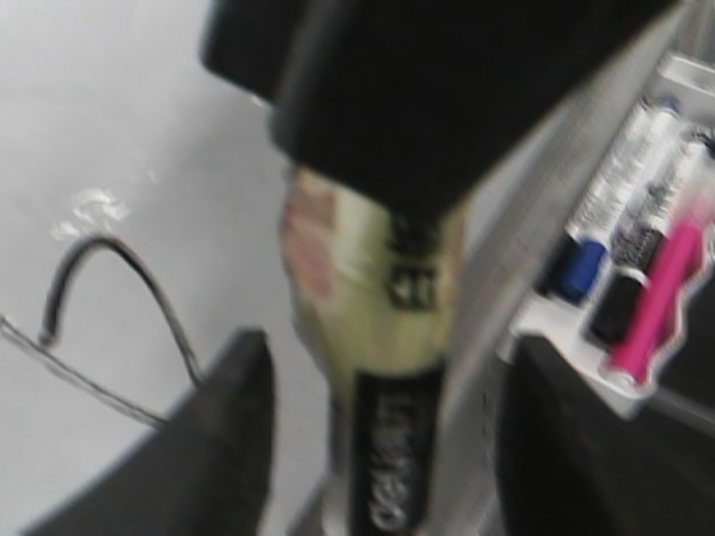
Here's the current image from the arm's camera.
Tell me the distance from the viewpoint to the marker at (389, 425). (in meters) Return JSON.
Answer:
{"value_m": 0.097}
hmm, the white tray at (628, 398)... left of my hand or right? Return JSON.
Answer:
{"value": "right"}
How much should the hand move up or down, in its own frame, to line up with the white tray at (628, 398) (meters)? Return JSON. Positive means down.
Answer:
{"down_m": 0.150}
